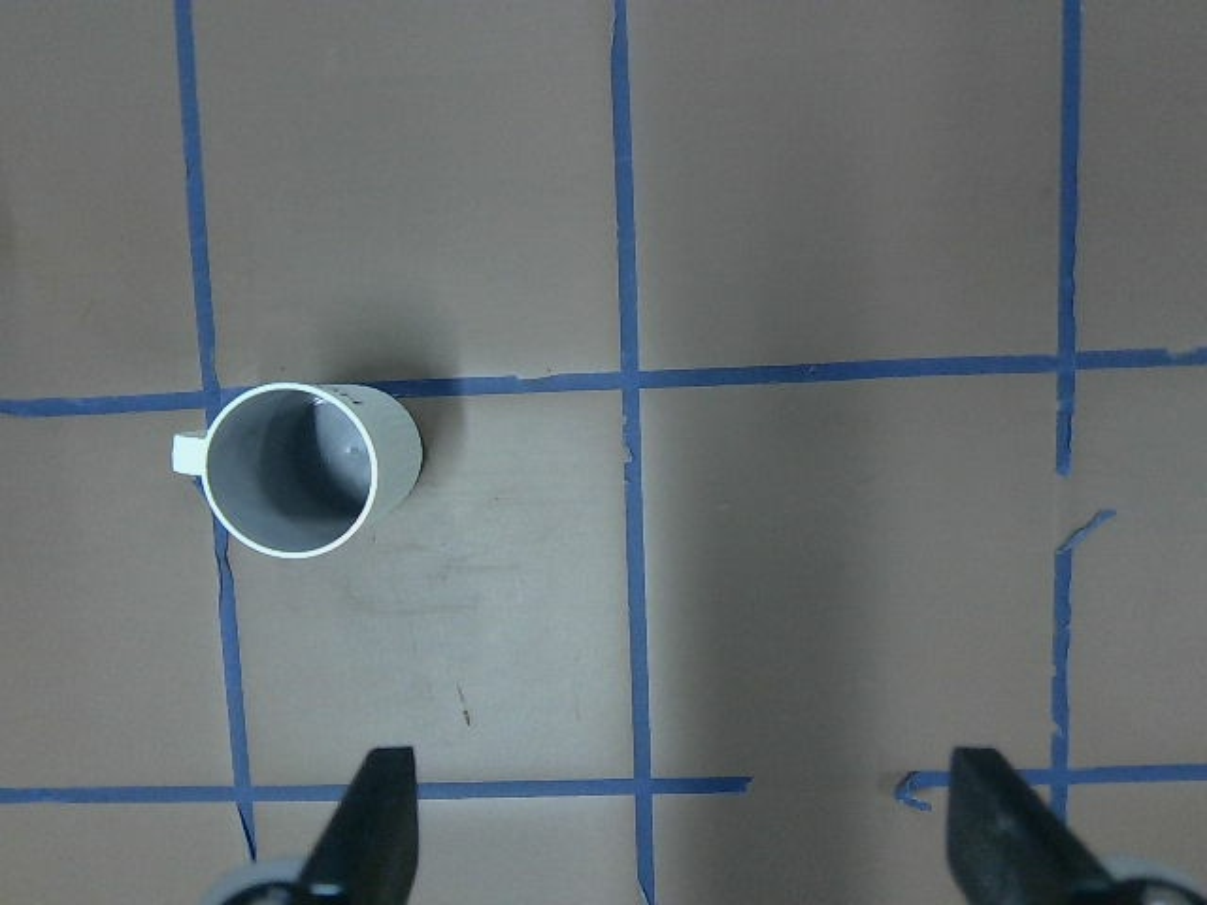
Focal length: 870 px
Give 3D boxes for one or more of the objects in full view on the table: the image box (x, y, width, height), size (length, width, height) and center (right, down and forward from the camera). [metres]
- white mug: [172, 383, 250, 175]; [0.099, 0.085, 0.094]; [-0.149, 0.005, 0.456] m

